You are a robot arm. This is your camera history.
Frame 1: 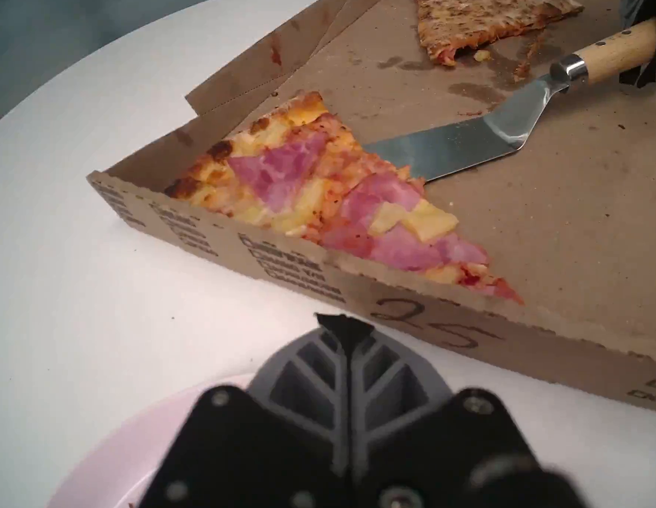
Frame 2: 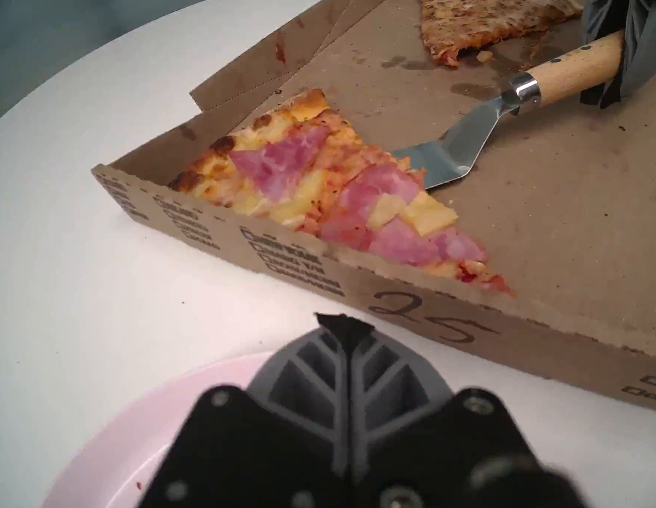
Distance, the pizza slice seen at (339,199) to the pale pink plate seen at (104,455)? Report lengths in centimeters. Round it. about 15 cm
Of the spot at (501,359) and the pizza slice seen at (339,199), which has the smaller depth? the spot at (501,359)
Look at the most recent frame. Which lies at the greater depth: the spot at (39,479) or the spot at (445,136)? the spot at (445,136)
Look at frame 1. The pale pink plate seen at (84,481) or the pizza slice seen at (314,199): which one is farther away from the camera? the pizza slice
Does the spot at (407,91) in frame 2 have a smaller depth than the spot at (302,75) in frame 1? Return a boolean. true
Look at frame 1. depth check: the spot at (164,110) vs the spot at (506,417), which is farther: the spot at (164,110)
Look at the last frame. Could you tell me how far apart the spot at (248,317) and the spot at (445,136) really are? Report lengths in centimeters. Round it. about 15 cm
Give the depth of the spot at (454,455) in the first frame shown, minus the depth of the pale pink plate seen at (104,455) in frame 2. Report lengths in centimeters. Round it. -6 cm
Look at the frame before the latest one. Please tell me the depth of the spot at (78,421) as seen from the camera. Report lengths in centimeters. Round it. about 15 cm
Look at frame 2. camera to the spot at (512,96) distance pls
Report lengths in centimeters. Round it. about 18 cm
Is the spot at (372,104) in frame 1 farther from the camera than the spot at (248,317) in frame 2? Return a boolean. true
